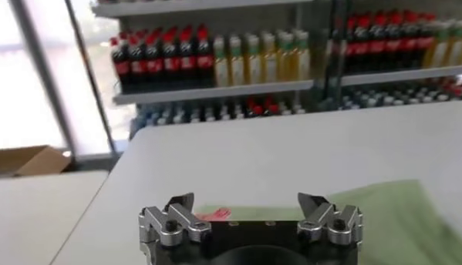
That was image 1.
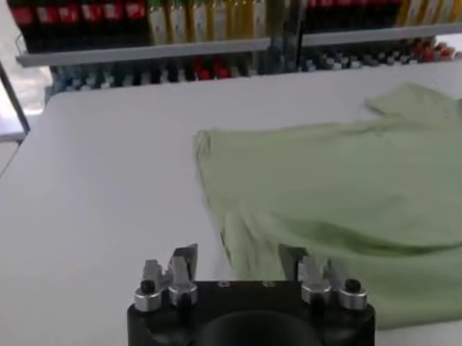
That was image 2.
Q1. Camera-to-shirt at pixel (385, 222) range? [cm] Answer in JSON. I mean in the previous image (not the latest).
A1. {"estimate_cm": 31.4}

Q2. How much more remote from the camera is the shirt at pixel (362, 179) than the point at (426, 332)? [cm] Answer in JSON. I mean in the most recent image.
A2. {"estimate_cm": 15.6}

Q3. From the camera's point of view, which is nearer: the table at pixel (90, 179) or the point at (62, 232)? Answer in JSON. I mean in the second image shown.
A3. {"estimate": "point at (62, 232)"}

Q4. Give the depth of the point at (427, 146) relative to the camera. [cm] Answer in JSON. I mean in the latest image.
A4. {"estimate_cm": 48.5}

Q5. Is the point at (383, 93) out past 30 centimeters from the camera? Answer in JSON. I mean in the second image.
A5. {"estimate": true}

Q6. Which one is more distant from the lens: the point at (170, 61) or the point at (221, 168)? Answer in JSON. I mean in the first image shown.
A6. {"estimate": "point at (170, 61)"}

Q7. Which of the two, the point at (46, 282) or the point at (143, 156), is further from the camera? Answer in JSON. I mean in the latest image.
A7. {"estimate": "point at (143, 156)"}

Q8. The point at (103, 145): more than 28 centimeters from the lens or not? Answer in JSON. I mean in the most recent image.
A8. {"estimate": true}

